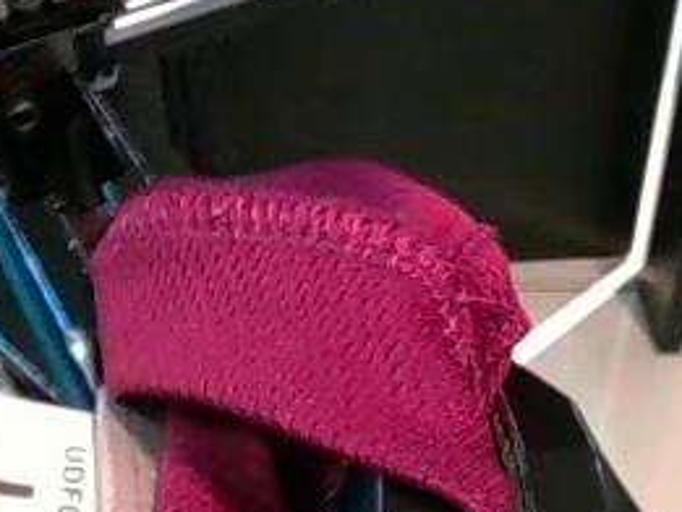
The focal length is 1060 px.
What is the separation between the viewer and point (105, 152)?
0.165 metres

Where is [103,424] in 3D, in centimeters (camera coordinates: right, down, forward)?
(-2.4, 1.7, 11.0)

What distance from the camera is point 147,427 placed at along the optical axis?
0.353 ft

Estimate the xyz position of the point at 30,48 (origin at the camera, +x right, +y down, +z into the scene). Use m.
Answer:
(-0.046, -0.031, 0.158)

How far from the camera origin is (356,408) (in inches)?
3.33

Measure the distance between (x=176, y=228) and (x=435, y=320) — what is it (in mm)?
25

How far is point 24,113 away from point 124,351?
7.4cm

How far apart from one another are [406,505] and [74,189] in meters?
0.099

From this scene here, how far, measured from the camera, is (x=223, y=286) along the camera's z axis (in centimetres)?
9.1

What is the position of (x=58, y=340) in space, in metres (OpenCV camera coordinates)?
(-0.035, 0.010, 0.133)

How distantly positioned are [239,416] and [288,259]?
0.058 feet

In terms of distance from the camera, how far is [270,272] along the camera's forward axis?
0.089 meters

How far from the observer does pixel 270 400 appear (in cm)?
9.0

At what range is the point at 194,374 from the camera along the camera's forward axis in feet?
0.312

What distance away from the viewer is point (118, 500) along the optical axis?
0.345ft

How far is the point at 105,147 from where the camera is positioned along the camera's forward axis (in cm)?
16.5
